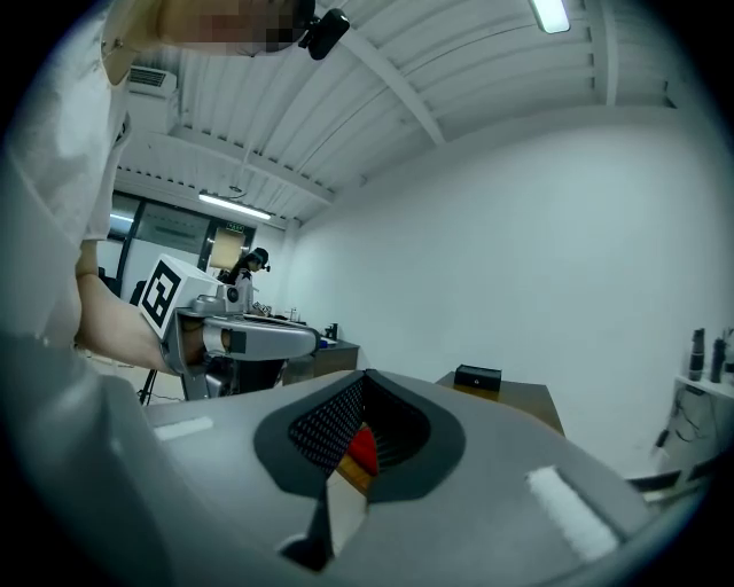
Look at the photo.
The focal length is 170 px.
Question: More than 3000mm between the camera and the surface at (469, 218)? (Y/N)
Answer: N

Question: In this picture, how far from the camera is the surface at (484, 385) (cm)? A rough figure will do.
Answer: roughly 74cm

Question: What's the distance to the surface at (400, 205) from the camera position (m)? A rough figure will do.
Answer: roughly 1.63m

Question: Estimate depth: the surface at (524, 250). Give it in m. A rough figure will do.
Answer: roughly 0.84m

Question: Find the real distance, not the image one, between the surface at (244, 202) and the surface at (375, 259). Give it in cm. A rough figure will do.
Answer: roughly 331cm

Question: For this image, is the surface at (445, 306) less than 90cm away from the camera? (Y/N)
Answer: N

